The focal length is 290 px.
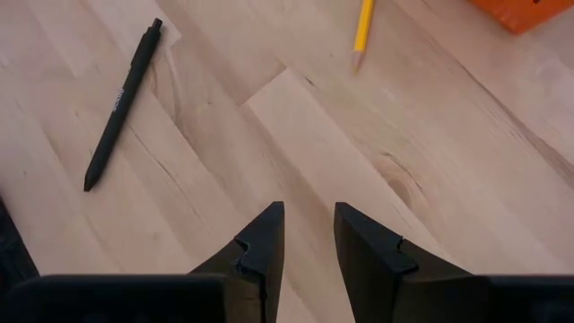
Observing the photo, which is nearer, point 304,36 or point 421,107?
point 421,107

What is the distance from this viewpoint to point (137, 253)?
8.14 inches

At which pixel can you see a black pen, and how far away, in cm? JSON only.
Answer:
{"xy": [121, 99], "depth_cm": 22.3}

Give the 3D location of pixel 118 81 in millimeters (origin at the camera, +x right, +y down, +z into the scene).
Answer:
(-134, -67, 234)

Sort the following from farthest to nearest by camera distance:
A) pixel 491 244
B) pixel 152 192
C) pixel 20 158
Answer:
pixel 20 158, pixel 152 192, pixel 491 244

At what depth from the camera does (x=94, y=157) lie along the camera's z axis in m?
0.22

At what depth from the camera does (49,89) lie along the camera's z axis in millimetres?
242

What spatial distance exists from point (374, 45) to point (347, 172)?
0.10 metres

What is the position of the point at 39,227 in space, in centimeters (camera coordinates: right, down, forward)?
(-18.7, 4.8, 22.1)

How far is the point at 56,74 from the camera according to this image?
0.24m

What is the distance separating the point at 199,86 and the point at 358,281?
0.619 feet

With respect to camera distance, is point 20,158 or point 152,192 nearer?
point 152,192

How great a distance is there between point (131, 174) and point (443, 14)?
0.26m

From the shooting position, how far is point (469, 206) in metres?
0.18

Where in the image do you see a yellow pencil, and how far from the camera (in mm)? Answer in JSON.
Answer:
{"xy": [362, 32], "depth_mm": 207}

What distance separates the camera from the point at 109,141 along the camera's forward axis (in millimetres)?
221

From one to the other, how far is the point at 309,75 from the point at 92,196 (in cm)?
18.6

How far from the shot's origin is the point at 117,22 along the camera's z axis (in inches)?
9.60

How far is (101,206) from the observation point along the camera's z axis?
0.711 feet
